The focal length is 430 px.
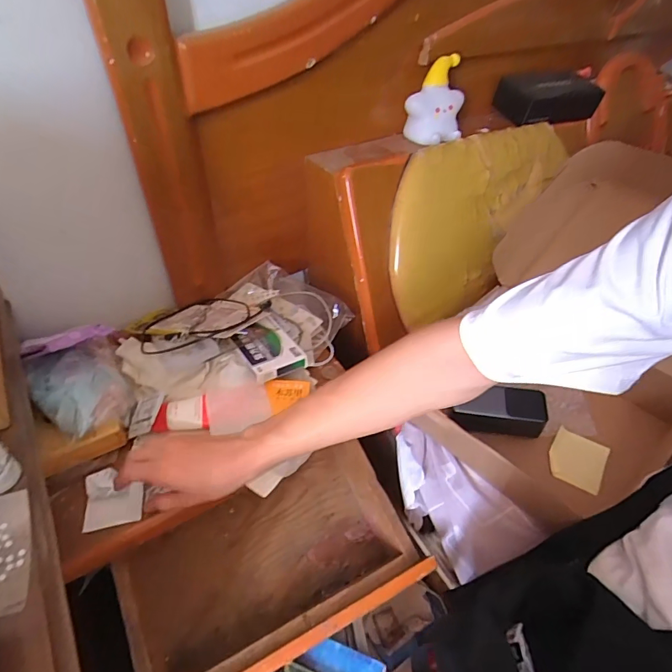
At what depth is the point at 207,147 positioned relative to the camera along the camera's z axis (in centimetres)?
63.8

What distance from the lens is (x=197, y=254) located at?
0.732m

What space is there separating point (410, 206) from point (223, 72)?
0.319 metres

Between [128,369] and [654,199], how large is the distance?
2.923 ft

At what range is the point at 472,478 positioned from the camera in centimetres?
61.0

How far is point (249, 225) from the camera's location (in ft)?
2.447

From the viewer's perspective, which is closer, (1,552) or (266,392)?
(1,552)

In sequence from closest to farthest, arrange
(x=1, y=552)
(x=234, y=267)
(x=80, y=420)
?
(x=1, y=552), (x=80, y=420), (x=234, y=267)

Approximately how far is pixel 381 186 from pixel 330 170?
0.082 m

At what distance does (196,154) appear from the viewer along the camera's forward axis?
634 millimetres

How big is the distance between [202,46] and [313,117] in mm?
234

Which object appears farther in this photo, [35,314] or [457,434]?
[35,314]

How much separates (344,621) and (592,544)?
0.288 metres

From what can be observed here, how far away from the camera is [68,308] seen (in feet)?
2.333

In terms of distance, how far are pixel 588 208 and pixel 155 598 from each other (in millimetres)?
902

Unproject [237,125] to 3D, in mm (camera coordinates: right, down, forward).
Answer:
(-146, -311, 641)

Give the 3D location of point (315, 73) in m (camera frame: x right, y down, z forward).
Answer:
(-0.031, -0.397, 0.656)

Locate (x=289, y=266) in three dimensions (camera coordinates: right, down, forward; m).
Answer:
(-0.091, -0.138, 0.857)

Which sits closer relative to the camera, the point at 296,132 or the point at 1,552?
the point at 1,552

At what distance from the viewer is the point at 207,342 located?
0.582 metres

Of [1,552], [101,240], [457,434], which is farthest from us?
[101,240]

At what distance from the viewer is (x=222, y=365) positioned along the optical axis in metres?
0.609

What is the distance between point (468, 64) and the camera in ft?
2.550
